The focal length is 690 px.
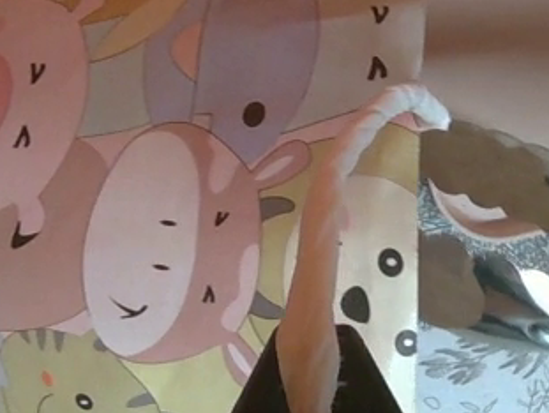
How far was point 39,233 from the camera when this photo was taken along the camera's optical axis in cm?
14.5

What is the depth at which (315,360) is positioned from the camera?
7.9cm

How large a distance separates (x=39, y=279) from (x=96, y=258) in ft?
0.04

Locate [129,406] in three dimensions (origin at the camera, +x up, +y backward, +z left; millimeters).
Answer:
(-40, -145, 29)

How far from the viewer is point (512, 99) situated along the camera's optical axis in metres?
0.35

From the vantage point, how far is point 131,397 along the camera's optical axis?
0.472 ft

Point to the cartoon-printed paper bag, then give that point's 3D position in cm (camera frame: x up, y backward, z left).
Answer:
(53,226), at (-0.4, -14.4, 4.5)

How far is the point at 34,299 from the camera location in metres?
0.14

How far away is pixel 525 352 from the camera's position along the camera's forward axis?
361 millimetres

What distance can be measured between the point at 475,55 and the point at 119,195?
10.19 inches

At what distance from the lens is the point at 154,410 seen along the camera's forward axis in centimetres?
14.3

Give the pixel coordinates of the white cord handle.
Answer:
[316, 244]

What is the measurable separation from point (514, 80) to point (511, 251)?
8.9cm

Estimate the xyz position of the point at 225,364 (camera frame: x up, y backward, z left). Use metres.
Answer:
(-0.030, -0.136, 0.009)

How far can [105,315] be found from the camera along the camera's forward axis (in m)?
0.14

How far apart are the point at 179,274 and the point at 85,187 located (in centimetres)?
2.7
